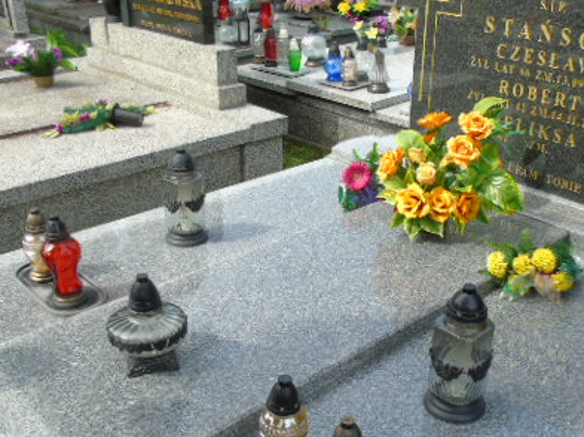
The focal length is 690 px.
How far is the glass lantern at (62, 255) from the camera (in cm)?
204.7
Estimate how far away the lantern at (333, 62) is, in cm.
469.6
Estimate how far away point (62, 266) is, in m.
1.993
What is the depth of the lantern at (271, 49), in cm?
492.5
